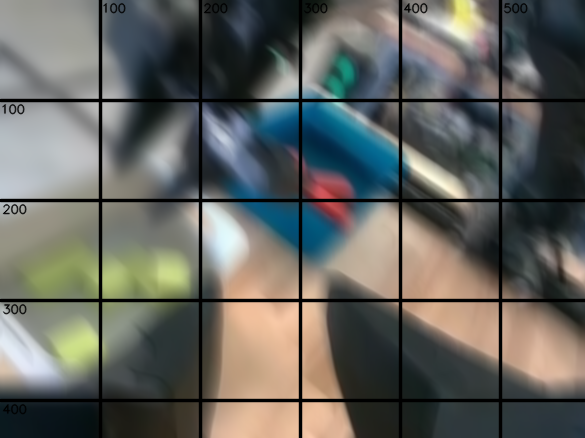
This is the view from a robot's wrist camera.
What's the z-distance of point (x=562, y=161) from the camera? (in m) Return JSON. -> {"result_m": 0.560}
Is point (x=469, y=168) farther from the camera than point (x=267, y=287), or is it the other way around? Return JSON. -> {"result": "point (x=469, y=168)"}
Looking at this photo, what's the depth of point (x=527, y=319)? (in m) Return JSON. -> {"result_m": 0.613}
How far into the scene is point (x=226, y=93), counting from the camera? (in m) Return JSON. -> {"result_m": 0.264}
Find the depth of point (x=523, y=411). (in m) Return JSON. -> {"result_m": 0.046}
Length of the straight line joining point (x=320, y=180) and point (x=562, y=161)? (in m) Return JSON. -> {"result_m": 0.289}
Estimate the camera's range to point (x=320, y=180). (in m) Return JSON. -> {"result_m": 0.622}
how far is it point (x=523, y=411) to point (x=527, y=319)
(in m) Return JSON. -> {"result_m": 0.643}
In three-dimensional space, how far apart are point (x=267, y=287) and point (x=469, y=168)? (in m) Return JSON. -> {"result_m": 2.445}
